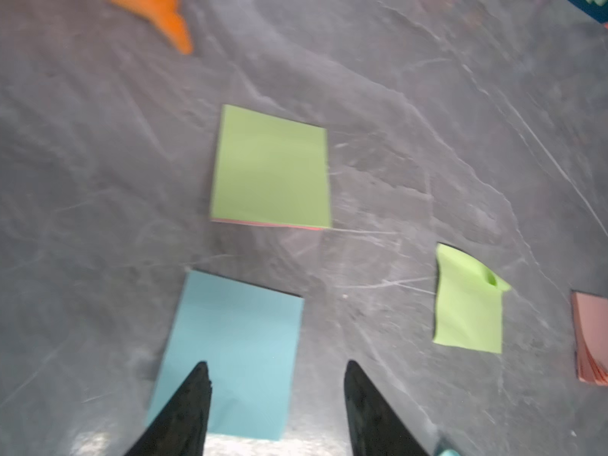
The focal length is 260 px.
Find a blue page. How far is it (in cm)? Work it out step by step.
Pixel: (236, 322)
Edge pixels: (166, 346), (291, 377)
Size in pixels = sqrt((291 - 166)**2 + (377 - 346)**2) = 129 px
Real size ~ 7.7 cm
Distance = focal length * real size / size in pixels = 260 * 7.7 / 129 = 15.5 cm
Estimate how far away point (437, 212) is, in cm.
21.8
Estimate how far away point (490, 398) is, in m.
0.206
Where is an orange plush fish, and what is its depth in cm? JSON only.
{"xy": [170, 19], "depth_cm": 14.2}
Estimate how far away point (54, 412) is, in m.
0.126
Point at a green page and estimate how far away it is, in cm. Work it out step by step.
Pixel: (272, 176)
Edge pixels: (216, 161), (328, 174)
Size in pixels = sqrt((328 - 216)**2 + (174 - 161)**2) = 113 px
Real size ~ 7.8 cm
Distance = focal length * real size / size in pixels = 260 * 7.8 / 113 = 17.9 cm
